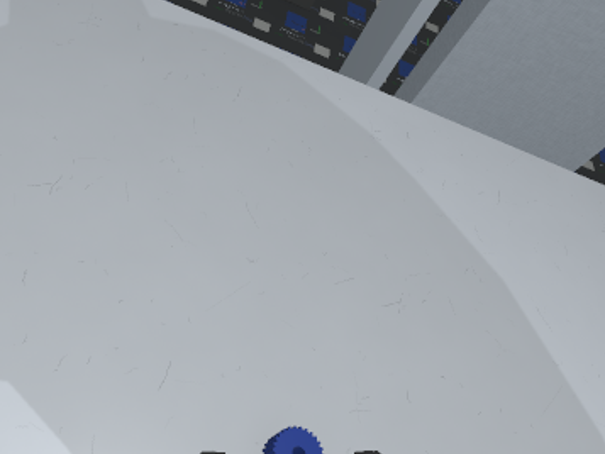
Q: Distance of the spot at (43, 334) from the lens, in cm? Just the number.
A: 25.6
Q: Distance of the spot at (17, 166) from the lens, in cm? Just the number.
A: 30.4
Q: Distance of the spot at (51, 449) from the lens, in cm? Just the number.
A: 22.8
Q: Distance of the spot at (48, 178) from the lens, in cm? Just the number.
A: 30.8
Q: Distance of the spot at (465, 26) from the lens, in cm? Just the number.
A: 146.7
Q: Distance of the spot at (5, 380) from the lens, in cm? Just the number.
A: 23.6
